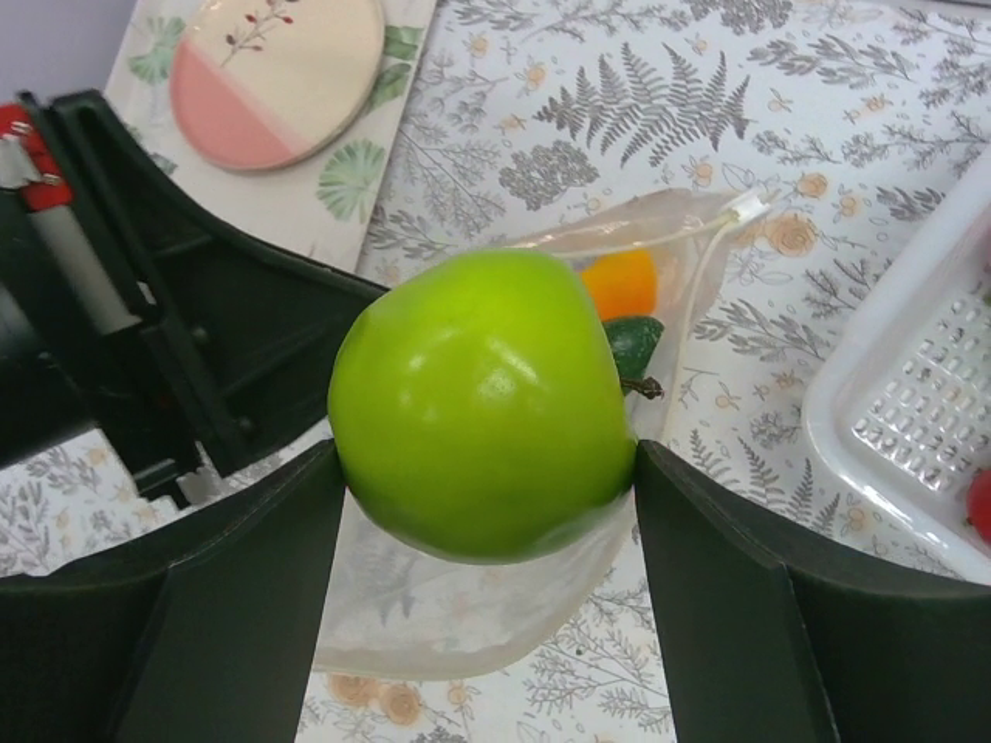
> tcp to the white basket located at (895, 410) along the approach axis, how far
I need it in centimeters.
14.9 cm
> Tell me the along-axis distance from the gripper's tips to the cucumber. I need it in centimeters.
12.4 cm
> Is the gripper more to the left than the white basket located at (895, 410) is? Write 1 for yes and 0 for no.
1
> How far must the arm move sideways so the gripper is aligned with the cucumber, in centimeters?
6.8 cm to the right
